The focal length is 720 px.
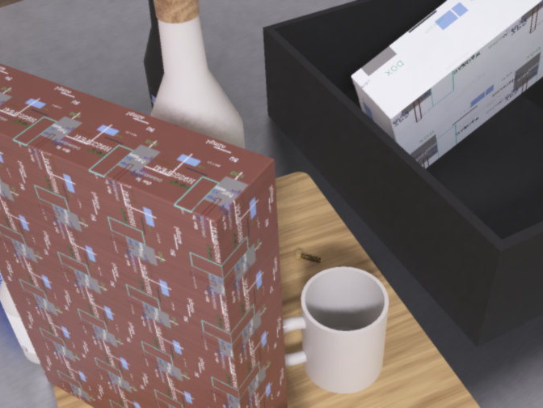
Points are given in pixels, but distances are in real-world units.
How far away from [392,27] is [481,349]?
435 millimetres

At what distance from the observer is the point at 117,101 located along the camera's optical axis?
930mm

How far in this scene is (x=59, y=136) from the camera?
1.310 ft

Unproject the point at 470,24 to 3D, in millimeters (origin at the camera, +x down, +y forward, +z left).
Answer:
(-158, 636, -176)

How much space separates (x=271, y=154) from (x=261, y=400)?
0.40m

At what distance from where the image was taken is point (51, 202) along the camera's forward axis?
1.379ft

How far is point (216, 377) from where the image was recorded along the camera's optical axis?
1.458 ft

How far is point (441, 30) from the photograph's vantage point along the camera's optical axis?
642mm

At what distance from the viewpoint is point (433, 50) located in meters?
0.64

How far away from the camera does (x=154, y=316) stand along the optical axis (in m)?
0.44

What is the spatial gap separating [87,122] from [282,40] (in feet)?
1.38

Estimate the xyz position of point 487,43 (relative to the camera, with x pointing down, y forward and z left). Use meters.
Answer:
(-0.140, 0.627, -0.188)

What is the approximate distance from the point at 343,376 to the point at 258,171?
0.27 meters

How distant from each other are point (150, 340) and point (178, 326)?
0.04m

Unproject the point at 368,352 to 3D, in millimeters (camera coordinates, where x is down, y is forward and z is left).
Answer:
(116, 567, -76)

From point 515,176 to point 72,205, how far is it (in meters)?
0.53

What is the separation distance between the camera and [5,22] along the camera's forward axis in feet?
3.61

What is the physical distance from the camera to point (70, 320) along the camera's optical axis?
0.51 m
